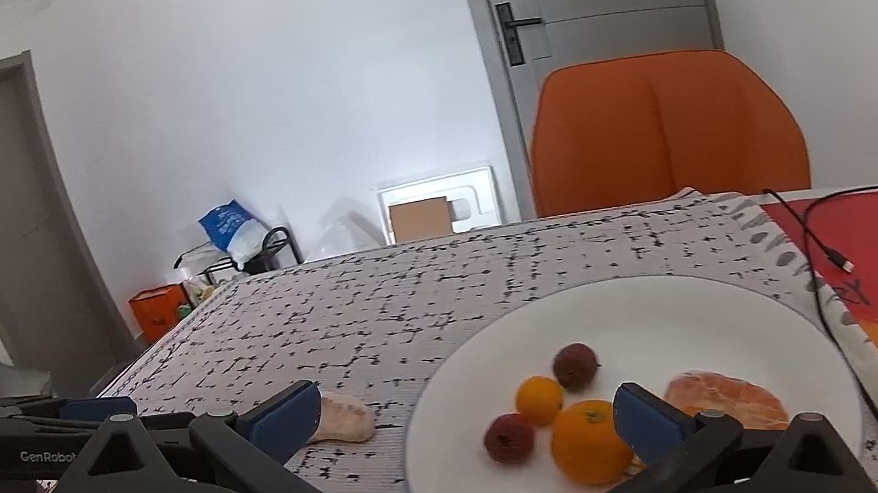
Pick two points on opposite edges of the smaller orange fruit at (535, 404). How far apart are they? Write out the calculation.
Physical span ≈ 2.4 cm
Endpoints: (524, 418), (555, 380)
Span in the image = √((555 - 524)² + (418 - 380)²) = 49 px
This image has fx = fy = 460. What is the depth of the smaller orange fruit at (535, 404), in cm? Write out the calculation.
Distance = focal length × physical span / span in the image = 460 × 2.4 / 49 = 22.5 cm
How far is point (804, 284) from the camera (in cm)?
24.9
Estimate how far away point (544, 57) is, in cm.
144.3
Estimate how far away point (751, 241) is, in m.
0.32
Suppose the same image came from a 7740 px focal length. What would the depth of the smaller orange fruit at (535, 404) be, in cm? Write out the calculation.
Distance = focal length × physical span / span in the image = 7740 × 2.4 / 49 = 379.1 cm
